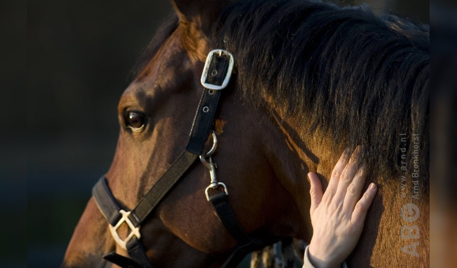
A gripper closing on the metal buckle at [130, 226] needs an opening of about 4.3 centimeters.
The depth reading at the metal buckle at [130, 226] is 104.2 centimeters.
